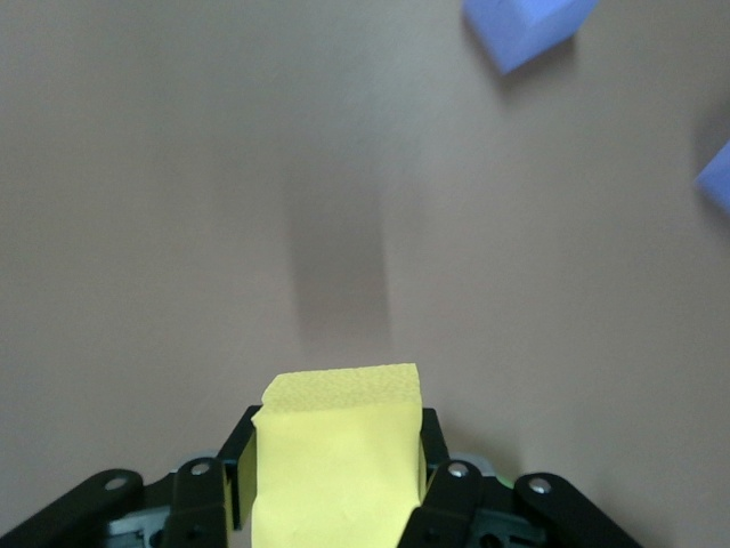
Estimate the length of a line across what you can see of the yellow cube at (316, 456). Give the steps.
Physical span ≈ 5.1 cm
Endpoints: (257, 456), (422, 456)
Apparent span = 422 - 257 = 165 px
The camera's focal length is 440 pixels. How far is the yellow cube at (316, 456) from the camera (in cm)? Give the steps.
Depth = focal length * physical span / apparent span = 440 * 5.1 / 165 = 13.6 cm
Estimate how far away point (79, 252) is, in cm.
32.8
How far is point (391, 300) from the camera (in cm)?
31.8
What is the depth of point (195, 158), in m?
0.325
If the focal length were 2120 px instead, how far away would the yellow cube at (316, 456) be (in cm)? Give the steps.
Depth = focal length * physical span / apparent span = 2120 * 5.1 / 165 = 65.5 cm
